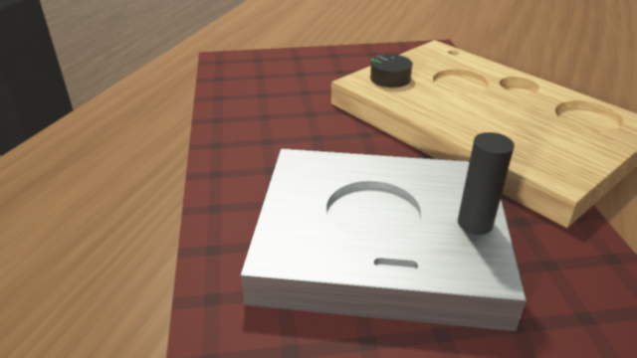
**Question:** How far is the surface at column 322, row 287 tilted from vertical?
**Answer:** ~0 deg

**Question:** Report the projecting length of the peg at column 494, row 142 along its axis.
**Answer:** ~5 cm

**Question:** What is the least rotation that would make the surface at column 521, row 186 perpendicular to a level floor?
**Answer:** ~0 deg

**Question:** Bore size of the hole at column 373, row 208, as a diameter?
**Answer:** ~5 cm

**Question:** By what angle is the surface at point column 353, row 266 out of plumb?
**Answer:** ~90 deg

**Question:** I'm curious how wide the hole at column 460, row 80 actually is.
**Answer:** ~4 cm

